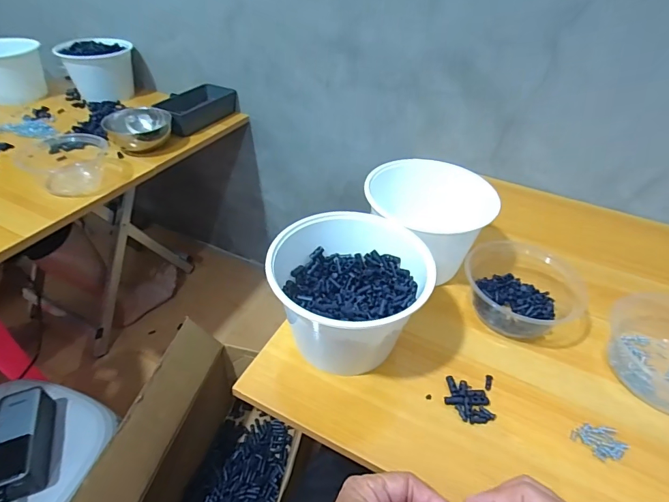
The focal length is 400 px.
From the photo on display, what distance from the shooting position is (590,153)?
68.5 cm

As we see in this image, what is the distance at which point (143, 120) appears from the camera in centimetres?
81.6

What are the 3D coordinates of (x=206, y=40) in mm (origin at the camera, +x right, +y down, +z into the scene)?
(-287, -473, 902)

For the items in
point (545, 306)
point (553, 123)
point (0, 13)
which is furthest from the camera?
point (0, 13)

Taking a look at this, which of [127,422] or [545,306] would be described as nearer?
[545,306]

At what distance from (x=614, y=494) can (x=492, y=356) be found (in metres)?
0.16

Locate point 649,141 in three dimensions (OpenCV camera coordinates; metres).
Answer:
(0.498, -0.173, 0.634)

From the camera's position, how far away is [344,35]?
753 mm

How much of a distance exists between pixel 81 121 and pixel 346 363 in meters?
0.85

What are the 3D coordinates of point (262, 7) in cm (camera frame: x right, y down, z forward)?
(-14.2, -48.2, 79.4)

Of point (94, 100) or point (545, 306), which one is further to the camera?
point (94, 100)

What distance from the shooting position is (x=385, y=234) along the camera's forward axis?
1.564ft

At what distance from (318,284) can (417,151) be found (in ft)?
1.50

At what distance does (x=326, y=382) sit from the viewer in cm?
42.5

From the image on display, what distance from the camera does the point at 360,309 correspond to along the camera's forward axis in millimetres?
431

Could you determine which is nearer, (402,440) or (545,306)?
(402,440)

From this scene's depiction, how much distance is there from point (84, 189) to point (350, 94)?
527 millimetres

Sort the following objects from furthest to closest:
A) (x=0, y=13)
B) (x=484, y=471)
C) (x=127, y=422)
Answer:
(x=0, y=13) > (x=127, y=422) > (x=484, y=471)

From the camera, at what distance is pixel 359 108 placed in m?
0.81

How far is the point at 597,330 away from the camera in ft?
1.63

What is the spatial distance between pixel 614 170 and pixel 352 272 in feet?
1.71

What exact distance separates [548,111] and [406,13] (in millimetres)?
294

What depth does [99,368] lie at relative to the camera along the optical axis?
104.0 cm
